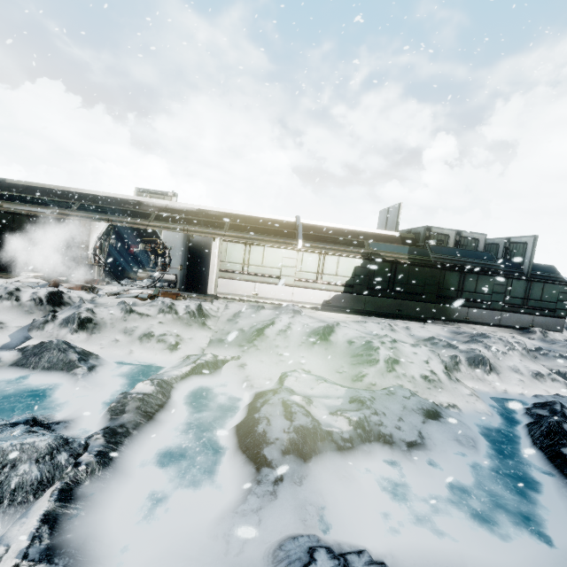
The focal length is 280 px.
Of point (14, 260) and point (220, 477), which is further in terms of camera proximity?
point (14, 260)

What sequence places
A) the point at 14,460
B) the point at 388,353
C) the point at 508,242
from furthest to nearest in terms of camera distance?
1. the point at 508,242
2. the point at 388,353
3. the point at 14,460

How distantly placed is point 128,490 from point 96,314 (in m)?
6.60

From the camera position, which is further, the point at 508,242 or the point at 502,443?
the point at 508,242

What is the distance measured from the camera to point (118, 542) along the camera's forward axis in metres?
3.34

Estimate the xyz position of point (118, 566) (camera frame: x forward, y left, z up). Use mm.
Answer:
(3107, 1811, -3103)

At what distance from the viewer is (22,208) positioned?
1301 cm

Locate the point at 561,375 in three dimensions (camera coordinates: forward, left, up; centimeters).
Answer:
(1033, -1012, -334)

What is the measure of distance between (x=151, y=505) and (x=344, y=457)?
311 cm

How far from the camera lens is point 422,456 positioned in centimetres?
538

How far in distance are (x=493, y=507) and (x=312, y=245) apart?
11.1 meters

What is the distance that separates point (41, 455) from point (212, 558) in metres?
2.65

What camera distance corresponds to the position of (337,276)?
13812 millimetres

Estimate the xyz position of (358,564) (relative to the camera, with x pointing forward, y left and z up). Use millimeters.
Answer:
(3084, -814, -3060)

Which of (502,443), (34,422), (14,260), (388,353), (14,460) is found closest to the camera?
(14,460)

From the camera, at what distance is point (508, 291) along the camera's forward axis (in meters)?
14.5

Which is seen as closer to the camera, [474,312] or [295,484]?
[295,484]

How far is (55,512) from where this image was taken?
132 inches

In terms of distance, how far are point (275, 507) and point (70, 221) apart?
14516 millimetres

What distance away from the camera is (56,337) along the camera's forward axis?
27.1 feet

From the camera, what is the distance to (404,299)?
46.4 feet

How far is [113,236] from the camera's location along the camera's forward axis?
21.0 m

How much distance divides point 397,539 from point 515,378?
8529 millimetres
